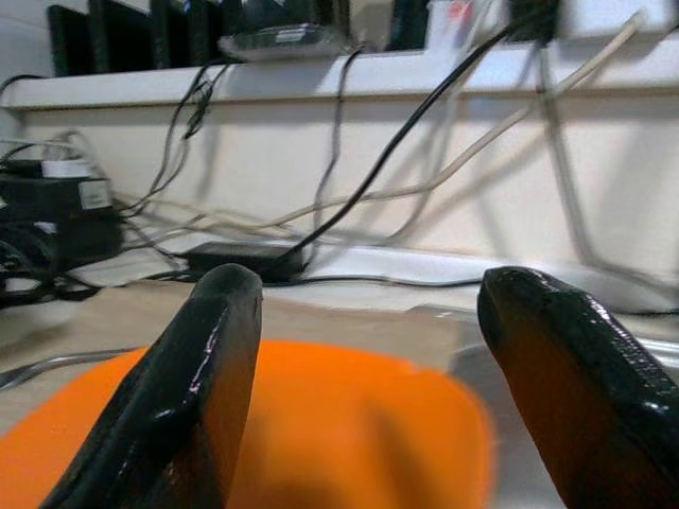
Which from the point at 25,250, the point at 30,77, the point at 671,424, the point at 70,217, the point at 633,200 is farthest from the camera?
the point at 30,77

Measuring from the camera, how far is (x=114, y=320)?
361 mm

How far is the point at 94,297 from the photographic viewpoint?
0.402m

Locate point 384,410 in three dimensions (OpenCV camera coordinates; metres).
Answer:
(0.023, 0.085, 0.219)

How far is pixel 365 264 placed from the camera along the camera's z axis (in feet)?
1.609

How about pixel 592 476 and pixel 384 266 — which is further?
pixel 384 266

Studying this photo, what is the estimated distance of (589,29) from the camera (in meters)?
0.338

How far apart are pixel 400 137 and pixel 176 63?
370mm

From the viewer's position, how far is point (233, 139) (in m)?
0.527

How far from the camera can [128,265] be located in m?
0.521

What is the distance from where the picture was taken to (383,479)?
0.584ft

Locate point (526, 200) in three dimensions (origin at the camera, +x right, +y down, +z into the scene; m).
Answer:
(0.189, -0.048, 0.428)

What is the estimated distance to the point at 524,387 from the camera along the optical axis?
0.084 metres

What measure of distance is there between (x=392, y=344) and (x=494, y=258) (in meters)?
0.199

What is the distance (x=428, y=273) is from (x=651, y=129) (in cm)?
24.3

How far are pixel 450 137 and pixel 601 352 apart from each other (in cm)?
39.5

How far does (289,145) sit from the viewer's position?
0.500 metres

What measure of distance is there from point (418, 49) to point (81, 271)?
0.467 meters

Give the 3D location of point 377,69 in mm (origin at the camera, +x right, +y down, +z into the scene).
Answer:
(37, -177, 420)

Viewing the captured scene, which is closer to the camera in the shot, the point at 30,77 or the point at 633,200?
the point at 633,200

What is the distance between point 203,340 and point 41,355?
1.021 feet

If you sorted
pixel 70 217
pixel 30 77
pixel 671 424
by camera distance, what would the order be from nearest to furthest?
pixel 671 424
pixel 70 217
pixel 30 77
